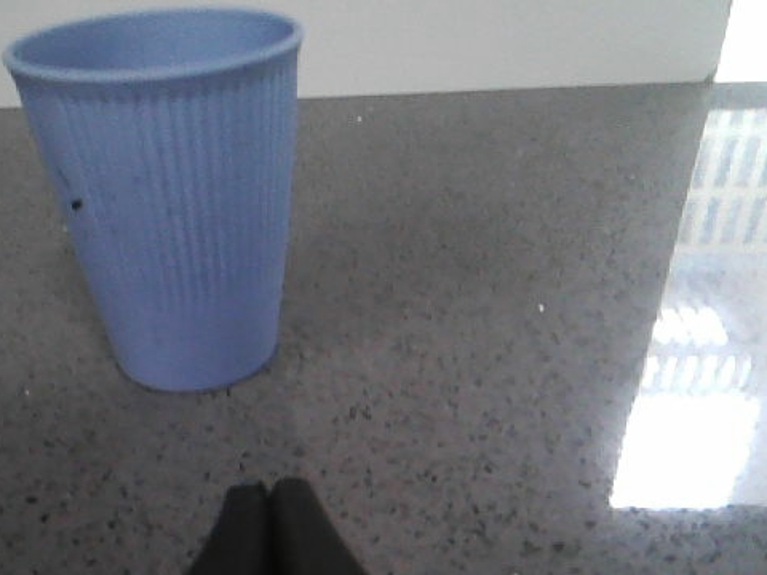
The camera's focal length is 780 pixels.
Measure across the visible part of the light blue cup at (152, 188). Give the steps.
Actual size ≈ 12.0 cm
Opposite edges: (152, 11), (152, 385)
Size in pixels = 385 - 11 = 374 px
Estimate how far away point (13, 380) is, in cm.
26.3
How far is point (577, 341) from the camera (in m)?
0.27
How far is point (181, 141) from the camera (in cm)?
20.2
